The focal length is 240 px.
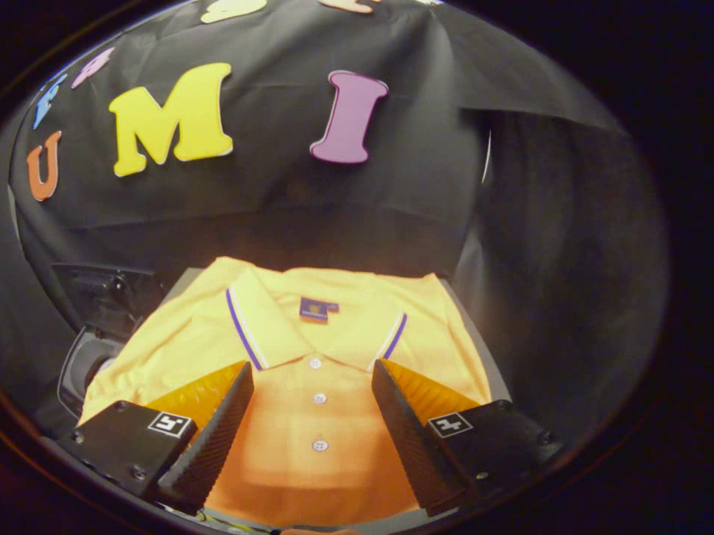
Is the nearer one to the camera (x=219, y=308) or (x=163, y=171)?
(x=219, y=308)

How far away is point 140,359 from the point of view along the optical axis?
0.420ft

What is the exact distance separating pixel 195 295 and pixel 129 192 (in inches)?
21.17

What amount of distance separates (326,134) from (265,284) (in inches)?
17.59

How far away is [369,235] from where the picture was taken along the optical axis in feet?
2.266

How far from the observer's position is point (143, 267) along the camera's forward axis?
55.2cm

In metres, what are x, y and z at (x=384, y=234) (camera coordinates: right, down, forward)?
(0.080, -0.106, 0.665)

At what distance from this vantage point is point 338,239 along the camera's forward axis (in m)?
0.681

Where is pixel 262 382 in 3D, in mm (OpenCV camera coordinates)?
(-67, 99, 149)

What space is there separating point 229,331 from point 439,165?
1.859ft

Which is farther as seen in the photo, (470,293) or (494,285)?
(470,293)

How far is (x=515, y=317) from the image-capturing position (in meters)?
0.446

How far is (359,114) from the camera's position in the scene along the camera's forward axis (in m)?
0.455

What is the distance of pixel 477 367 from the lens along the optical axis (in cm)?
18.9

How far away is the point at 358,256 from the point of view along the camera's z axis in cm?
73.3

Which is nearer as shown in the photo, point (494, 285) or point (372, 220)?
point (494, 285)

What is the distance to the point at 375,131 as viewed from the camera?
1.650ft

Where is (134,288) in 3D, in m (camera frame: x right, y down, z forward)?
(-0.361, 0.040, 0.263)

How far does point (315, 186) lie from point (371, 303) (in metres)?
0.434

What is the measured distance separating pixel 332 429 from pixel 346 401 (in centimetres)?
2.8

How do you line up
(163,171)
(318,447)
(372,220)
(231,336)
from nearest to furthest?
(318,447) < (231,336) < (163,171) < (372,220)

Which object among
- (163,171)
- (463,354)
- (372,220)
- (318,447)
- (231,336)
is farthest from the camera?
(372,220)

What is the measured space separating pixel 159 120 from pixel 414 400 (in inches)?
27.85
